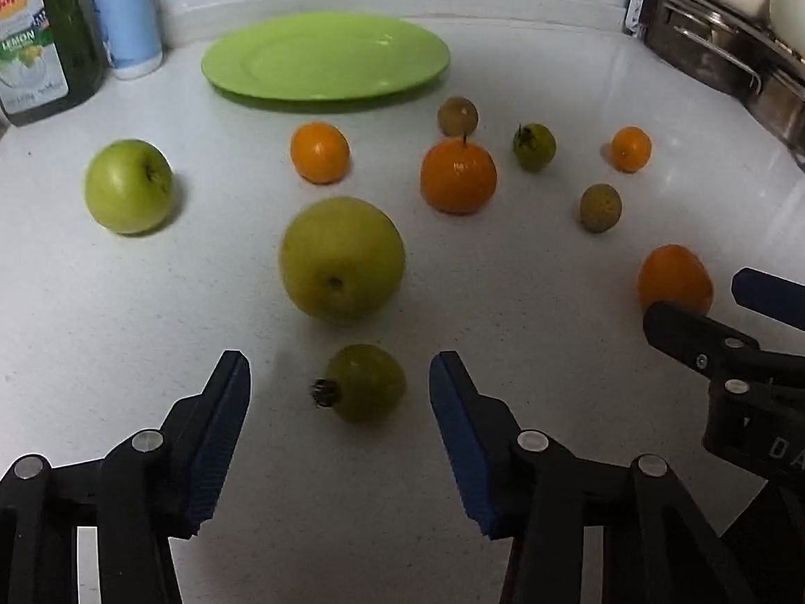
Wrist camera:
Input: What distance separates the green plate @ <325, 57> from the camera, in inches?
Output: 14.4 inches
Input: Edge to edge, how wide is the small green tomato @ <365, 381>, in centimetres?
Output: 2.8 centimetres
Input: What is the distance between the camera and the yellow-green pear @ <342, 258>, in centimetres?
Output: 14.9 centimetres
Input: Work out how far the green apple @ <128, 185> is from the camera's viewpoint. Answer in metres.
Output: 0.189 metres
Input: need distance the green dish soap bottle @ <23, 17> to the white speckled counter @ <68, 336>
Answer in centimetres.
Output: 30.2 centimetres
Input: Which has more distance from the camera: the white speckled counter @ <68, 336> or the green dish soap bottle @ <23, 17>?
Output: The green dish soap bottle
